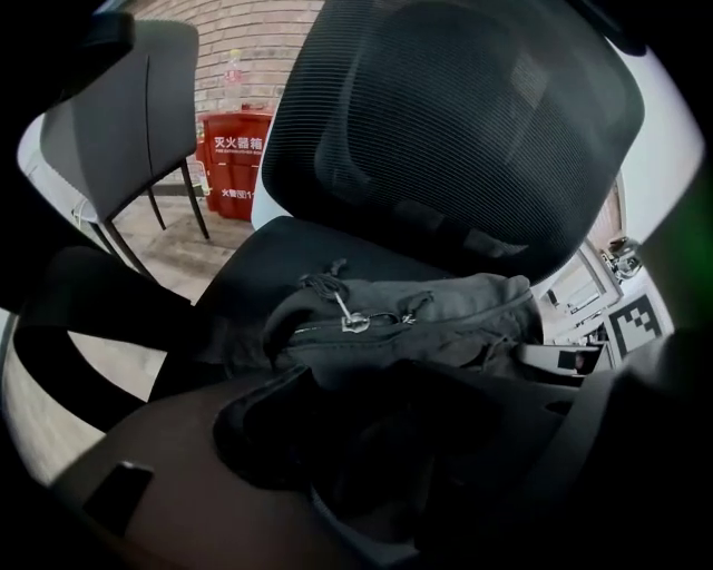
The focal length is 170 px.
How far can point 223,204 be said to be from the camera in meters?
0.670

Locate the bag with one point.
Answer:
(447, 313)

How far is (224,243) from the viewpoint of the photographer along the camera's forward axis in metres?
0.670

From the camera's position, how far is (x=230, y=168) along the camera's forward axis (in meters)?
0.526

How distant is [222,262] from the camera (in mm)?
625

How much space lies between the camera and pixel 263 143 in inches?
18.12

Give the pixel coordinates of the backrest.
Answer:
[468, 123]

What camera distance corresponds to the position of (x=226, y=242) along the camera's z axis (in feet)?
2.214

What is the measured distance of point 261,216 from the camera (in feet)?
0.873

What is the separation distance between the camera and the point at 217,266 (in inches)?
23.98

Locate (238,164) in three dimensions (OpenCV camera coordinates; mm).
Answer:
(-486, -493, 516)
